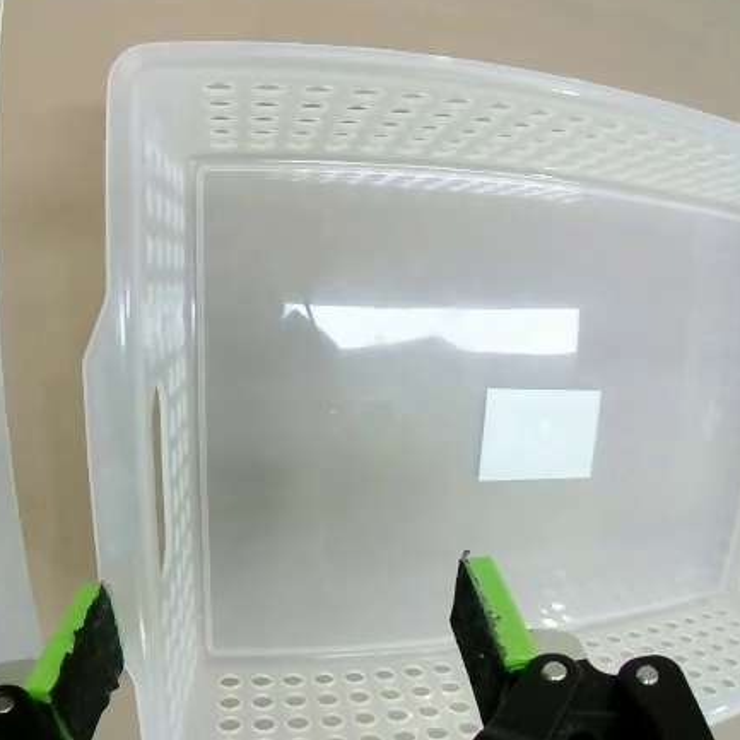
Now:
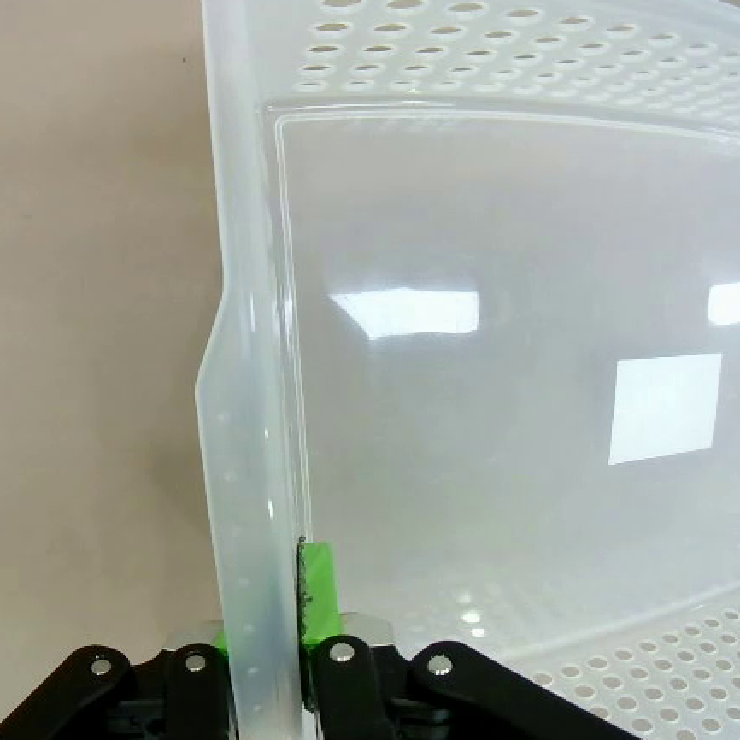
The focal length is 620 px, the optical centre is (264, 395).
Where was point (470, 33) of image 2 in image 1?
moved
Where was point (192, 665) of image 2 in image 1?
on the gripper
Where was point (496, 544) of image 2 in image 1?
out of view
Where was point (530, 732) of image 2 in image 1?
on the gripper
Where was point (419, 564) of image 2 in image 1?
out of view
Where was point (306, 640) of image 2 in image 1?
on the gripper
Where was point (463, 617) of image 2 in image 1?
out of view
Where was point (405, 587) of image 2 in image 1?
out of view
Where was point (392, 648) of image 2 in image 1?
on the gripper
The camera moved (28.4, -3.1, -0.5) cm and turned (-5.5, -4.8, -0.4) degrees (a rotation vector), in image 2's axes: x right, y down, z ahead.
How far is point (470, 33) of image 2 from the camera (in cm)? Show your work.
Match in image 1: it moved, so can't triangulate
Depth by eye ~ 11.3 cm
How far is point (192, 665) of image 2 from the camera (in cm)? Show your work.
Match in image 1: it moves with the camera, so can't triangulate
Depth by eye ~ 10.1 cm
